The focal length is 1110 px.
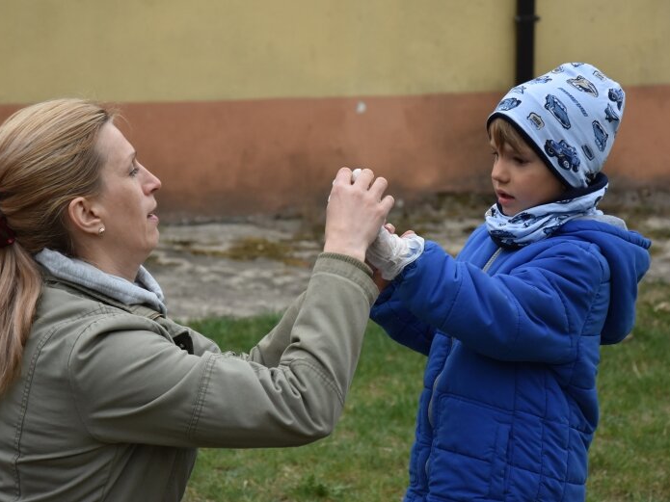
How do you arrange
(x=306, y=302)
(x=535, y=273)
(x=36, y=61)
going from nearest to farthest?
(x=306, y=302)
(x=535, y=273)
(x=36, y=61)

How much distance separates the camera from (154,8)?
9.68 metres

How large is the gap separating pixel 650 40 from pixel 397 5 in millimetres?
2391

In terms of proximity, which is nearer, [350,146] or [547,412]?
[547,412]

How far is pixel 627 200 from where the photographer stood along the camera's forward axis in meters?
10.3

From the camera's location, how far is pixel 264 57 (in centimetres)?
991

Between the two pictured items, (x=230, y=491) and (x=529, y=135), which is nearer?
(x=529, y=135)

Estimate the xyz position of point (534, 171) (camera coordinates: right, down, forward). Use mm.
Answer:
(485, -194, 2700)

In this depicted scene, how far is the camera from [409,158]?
10.2m

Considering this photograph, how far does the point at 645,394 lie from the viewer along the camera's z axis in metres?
5.65

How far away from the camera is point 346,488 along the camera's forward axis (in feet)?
14.9

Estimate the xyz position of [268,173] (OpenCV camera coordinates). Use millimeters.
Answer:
(-603, -699, 10040)

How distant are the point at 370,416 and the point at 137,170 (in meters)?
3.19

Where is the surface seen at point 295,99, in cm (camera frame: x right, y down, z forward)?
(-36, -137, 1000)

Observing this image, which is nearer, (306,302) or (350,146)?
(306,302)

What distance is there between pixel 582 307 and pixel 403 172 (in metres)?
7.68

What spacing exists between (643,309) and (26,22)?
5756 millimetres

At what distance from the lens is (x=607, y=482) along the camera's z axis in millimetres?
4640

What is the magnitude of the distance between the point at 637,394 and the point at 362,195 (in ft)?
12.3

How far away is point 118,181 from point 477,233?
1.10m

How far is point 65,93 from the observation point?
31.7 ft

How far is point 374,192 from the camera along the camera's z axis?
2.32 meters

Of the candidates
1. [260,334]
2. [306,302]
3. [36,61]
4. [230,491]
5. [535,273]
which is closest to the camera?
[306,302]
